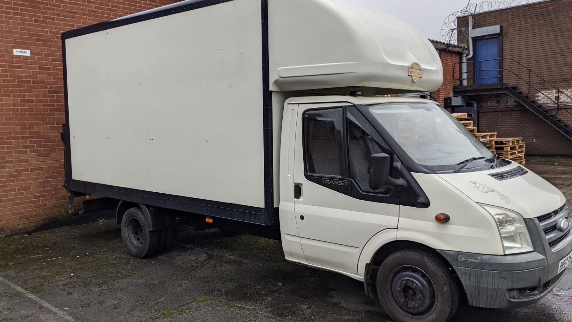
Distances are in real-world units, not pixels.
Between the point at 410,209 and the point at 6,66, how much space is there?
7566 mm

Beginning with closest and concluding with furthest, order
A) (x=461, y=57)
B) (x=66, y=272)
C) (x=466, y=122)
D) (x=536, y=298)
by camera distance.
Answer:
(x=536, y=298) < (x=66, y=272) < (x=466, y=122) < (x=461, y=57)

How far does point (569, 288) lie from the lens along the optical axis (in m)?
5.32

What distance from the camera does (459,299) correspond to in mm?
4518

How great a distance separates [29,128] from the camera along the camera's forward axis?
27.9 feet

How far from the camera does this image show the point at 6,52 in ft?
26.8

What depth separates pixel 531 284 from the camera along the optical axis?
12.5 feet

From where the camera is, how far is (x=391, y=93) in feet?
17.1

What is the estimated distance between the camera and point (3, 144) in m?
8.19

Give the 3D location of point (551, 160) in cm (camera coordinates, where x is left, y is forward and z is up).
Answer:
(-974, 1739, 3)

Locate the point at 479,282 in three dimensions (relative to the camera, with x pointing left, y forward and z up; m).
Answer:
(-1.58, 3.86, -0.99)

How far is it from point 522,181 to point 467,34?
18245mm

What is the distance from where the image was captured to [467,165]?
171 inches

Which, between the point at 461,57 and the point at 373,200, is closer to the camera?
the point at 373,200

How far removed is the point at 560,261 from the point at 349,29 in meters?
2.73

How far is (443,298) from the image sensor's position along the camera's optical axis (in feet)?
13.2

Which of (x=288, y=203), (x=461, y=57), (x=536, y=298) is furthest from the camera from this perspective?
(x=461, y=57)

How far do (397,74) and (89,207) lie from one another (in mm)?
5249

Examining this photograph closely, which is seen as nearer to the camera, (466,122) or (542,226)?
(542,226)

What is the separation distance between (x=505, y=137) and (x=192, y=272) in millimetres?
16076

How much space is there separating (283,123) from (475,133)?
33.3ft

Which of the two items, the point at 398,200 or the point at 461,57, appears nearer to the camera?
the point at 398,200

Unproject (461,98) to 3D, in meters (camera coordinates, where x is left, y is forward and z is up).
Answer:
(-7.04, 18.91, 2.49)
